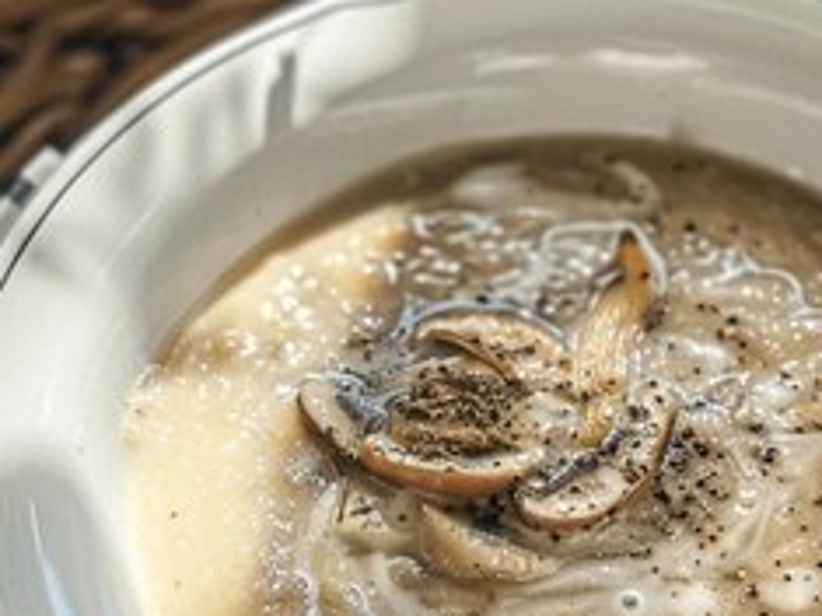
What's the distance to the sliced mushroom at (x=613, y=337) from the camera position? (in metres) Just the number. 0.773
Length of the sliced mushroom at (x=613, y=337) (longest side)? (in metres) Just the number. 0.040
